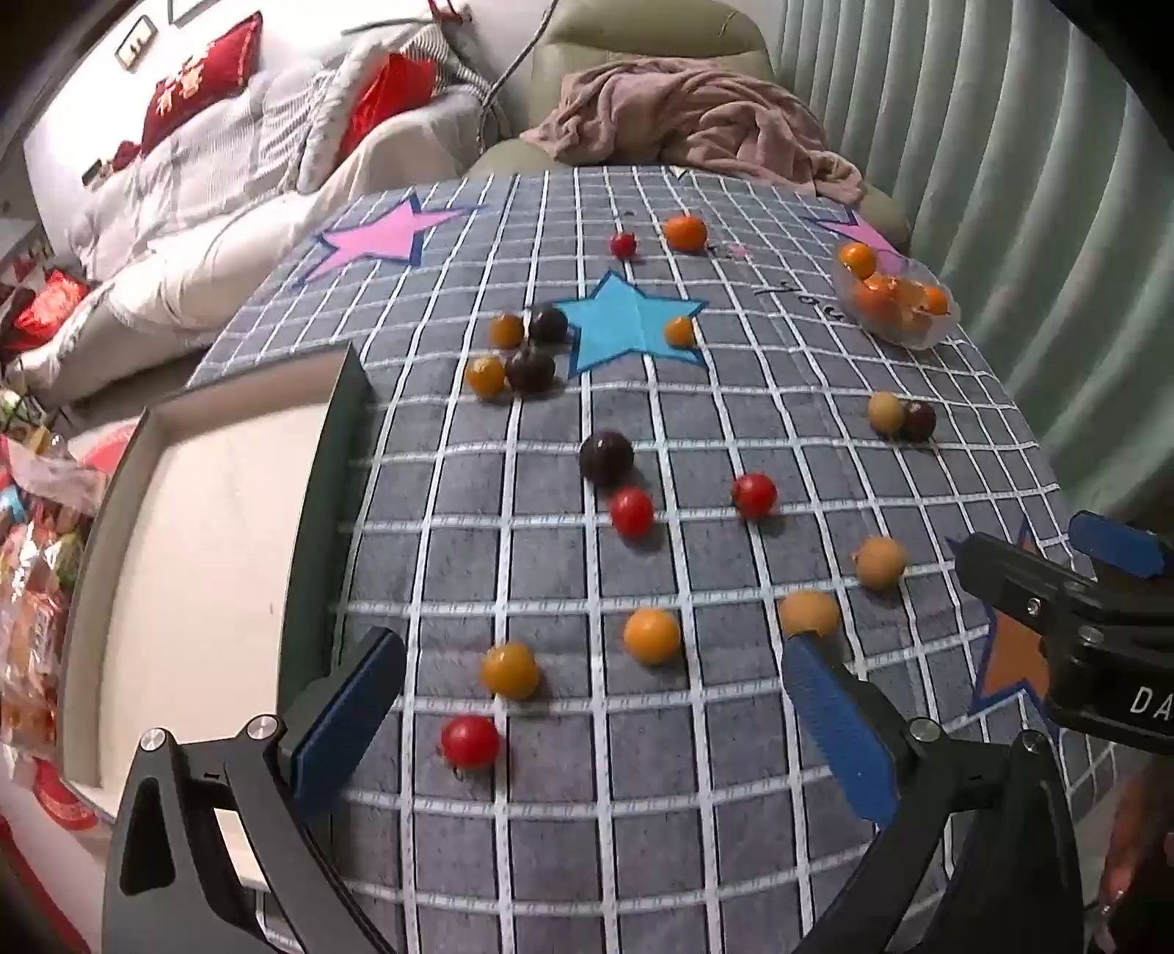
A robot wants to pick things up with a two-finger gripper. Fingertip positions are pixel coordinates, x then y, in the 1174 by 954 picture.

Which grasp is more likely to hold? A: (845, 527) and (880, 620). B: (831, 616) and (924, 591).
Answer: A

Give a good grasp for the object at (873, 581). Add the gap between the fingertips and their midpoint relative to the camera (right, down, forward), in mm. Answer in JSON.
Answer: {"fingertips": [[845, 533], [897, 607]], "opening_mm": 47, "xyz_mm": [136, 33, 188]}

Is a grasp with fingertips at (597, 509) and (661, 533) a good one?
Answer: Yes

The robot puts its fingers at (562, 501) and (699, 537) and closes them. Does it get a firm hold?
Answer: Yes

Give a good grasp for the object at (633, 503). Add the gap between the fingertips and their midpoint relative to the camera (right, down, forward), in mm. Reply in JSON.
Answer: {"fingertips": [[586, 513], [674, 526]], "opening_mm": 40, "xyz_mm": [17, 8, 205]}

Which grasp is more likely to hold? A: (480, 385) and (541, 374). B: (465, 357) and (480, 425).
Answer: B

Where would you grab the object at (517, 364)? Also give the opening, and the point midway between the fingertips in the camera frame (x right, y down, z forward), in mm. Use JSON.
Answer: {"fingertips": [[445, 389], [577, 372]], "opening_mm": 79, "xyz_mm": [-47, -71, 253]}

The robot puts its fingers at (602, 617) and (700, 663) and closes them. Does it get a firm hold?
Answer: Yes

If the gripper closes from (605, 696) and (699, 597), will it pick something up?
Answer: Yes

